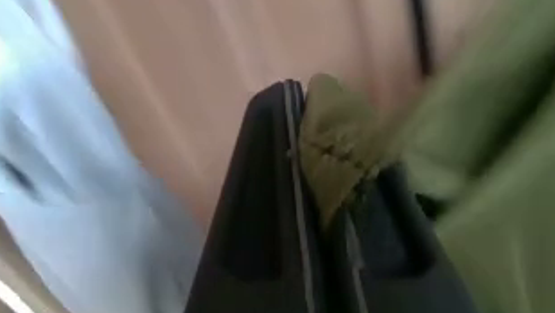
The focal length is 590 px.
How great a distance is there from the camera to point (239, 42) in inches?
30.03

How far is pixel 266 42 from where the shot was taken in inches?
30.91

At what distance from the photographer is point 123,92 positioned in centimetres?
70.8

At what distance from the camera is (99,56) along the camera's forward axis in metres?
0.668

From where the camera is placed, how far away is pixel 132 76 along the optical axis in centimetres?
70.6

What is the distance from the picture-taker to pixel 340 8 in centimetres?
83.5

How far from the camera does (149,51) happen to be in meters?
0.703

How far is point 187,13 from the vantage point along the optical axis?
2.309 feet
